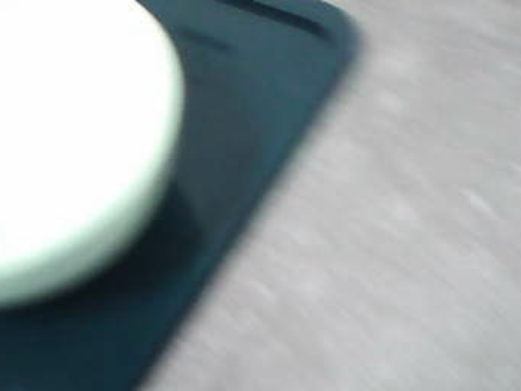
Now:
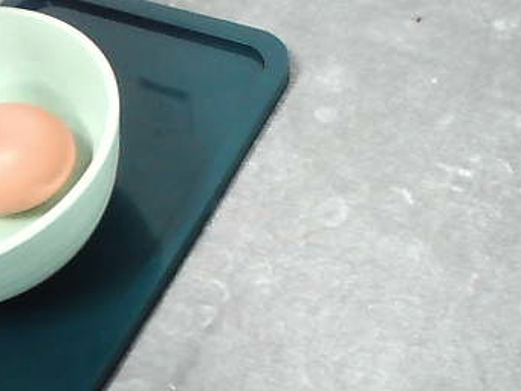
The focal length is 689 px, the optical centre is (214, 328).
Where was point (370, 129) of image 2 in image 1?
[437, 120]
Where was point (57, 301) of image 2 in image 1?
[88, 299]
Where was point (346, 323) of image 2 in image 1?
[400, 341]
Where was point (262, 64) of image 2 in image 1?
[327, 43]
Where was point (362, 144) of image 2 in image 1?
[428, 137]
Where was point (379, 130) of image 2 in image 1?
[448, 122]
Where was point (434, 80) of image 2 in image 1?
[512, 67]
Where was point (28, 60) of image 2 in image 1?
[67, 31]
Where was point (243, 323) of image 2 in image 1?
[288, 334]
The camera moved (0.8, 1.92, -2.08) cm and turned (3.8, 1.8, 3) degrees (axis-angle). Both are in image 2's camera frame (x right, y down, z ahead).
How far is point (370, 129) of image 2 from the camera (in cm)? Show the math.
Match in image 1: (437, 120)
Lens distortion: small
Corrected for the turn = (437, 120) rotated by (-3.8, -1.8, -3) degrees = (400, 160)
Parallax in y = 160 − 129 = 31 px
Pixels from centre = 160 − 328 = -168 px
Depth = (focal length × move down − pixels from centre × move ahead) ÷ parallax = (689 × 1.92 − (-168) × (-2.08)) ÷ 31 = (1322.88 − 349.44) ÷ 31 = 973.44 ÷ 31 = 31.4 cm
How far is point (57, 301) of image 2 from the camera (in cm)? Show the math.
Match in image 1: (88, 299)
Lens distortion: small
Corrected for the turn = (88, 299) rotated by (-3.8, -1.8, -3) degrees = (65, 352)
Parallax in y = 352 − 301 = 51 px
Pixels from centre = 352 − 328 = 24 px
Depth = (focal length × move down − pixels from centre × move ahead) ÷ parallax = (689 × 1.92 − 24 × (-2.08)) ÷ 51 = (1322.88 − (-49.92)) ÷ 51 = 1372.8 ÷ 51 = 26.9 cm
